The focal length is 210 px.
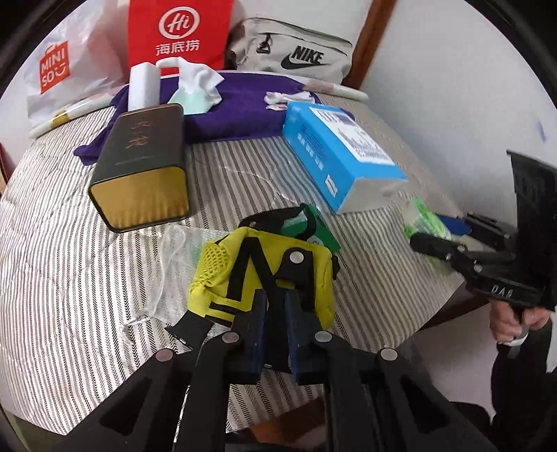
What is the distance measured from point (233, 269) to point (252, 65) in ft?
1.616

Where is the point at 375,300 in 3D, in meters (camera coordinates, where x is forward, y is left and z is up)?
(0.180, -0.095, -0.056)

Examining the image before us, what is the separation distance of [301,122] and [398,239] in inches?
7.11

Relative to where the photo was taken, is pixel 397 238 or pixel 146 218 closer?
pixel 146 218

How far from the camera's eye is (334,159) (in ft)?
0.620

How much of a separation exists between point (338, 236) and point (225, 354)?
168 mm

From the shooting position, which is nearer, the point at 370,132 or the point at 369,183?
the point at 369,183

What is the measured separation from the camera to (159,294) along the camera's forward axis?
0.141 meters

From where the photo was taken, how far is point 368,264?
200mm

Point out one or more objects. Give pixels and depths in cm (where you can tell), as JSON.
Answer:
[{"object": "yellow pouch", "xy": [306, 278], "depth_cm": 14.7}, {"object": "striped table", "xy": [69, 261]}, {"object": "clear mesh bag", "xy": [174, 271]}, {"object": "green soft tissue pack", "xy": [423, 219], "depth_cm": 14.9}]

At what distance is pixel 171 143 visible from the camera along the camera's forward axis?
13.8 cm

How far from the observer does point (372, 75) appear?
1.760 ft

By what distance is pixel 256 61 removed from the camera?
36.7 cm

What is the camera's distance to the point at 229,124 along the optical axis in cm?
23.2

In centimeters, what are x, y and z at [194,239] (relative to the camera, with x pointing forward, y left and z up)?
(17.1, 6.7, 0.2)

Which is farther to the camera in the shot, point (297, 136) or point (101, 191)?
point (297, 136)

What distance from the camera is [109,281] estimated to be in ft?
0.436

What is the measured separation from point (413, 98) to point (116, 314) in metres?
0.812
